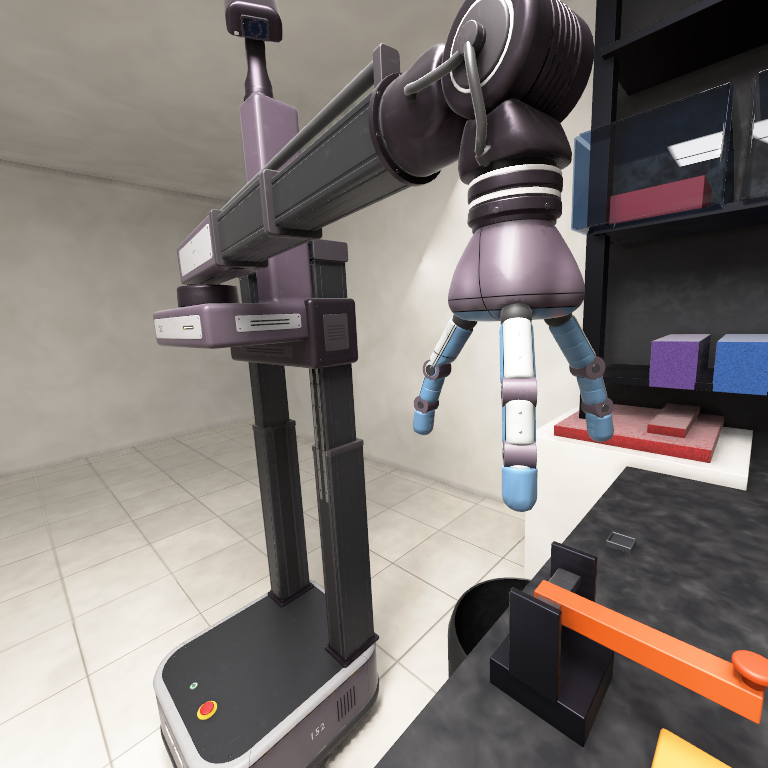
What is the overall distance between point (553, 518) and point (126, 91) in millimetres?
3361

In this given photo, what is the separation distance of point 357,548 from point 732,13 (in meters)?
1.830

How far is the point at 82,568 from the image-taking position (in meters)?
2.025

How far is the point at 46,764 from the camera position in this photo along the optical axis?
1112 mm

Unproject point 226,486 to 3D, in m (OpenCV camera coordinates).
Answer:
(-1.226, 0.798, 2.962)

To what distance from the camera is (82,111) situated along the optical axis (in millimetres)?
2567

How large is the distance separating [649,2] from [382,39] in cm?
126.6

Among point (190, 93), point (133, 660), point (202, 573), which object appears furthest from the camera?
point (190, 93)

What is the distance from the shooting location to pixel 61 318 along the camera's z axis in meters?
3.570

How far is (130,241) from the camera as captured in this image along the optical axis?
3900 mm

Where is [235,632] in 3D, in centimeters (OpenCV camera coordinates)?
(-48.4, 81.0, 124.0)

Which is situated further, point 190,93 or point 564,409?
point 190,93

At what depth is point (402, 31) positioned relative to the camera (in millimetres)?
1987

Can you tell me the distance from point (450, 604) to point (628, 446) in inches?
39.24

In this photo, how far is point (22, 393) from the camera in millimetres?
3425

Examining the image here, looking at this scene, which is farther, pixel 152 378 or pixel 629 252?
pixel 152 378

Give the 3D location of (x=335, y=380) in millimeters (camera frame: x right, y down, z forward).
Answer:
(-128, -9, 1001)

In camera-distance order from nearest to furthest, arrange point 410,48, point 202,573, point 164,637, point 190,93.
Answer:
point 164,637, point 202,573, point 410,48, point 190,93

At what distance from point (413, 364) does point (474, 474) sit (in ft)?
2.944

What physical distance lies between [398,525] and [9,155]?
168.62 inches

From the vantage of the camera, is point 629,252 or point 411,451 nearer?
point 629,252

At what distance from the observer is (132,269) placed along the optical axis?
3933 mm

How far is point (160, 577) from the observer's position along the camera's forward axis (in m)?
1.921
